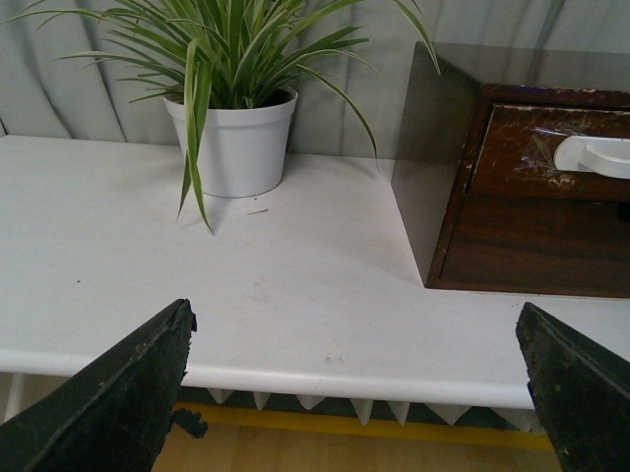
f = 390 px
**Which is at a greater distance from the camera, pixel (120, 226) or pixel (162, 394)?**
pixel (120, 226)

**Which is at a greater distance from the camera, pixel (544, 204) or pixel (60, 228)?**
pixel (60, 228)

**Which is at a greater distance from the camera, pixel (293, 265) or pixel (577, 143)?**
pixel (293, 265)

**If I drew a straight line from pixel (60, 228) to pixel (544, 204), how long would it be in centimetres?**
53.0

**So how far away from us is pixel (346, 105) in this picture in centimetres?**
63.5

